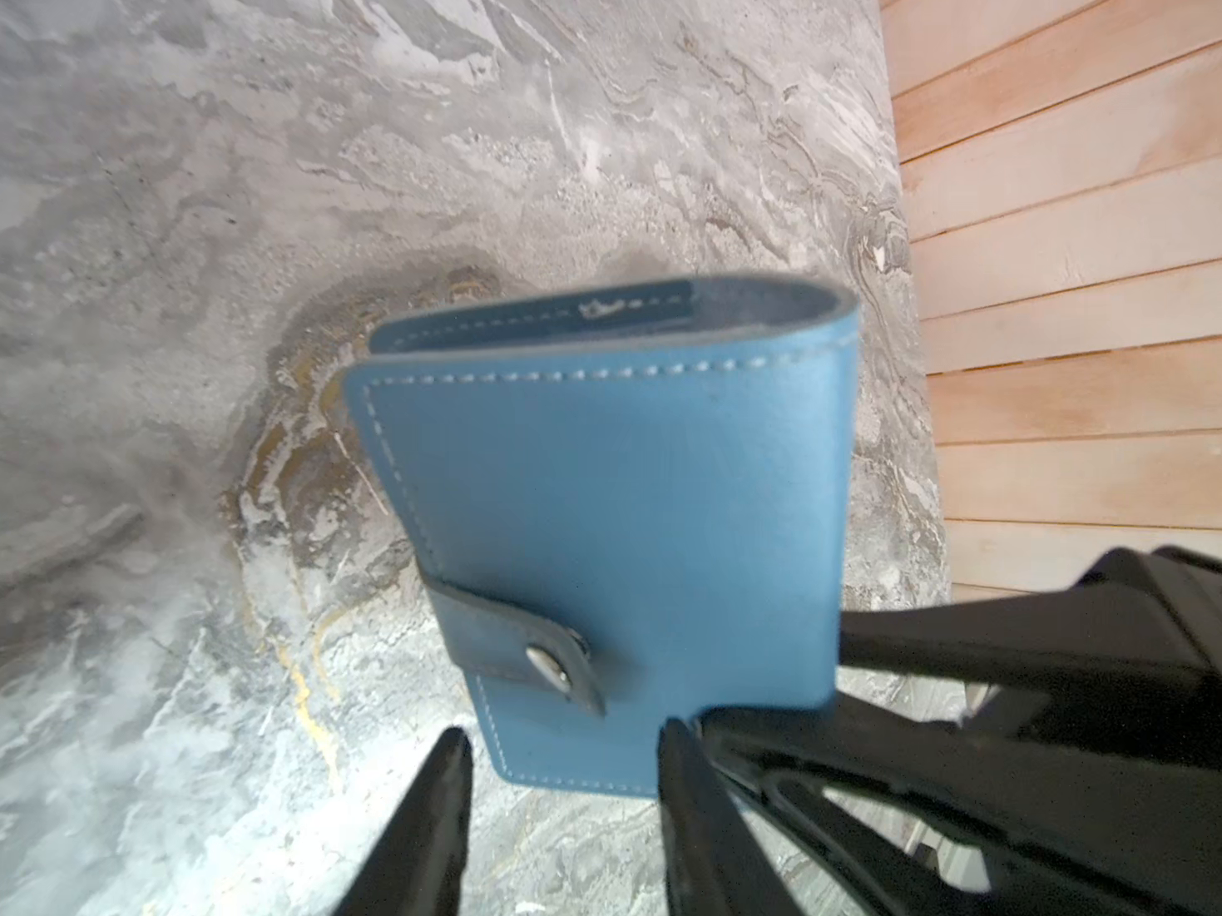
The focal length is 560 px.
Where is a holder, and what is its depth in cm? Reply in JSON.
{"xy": [610, 524], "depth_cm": 8.3}
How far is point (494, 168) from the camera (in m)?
0.19
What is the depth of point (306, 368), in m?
0.15
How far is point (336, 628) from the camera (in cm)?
15.2
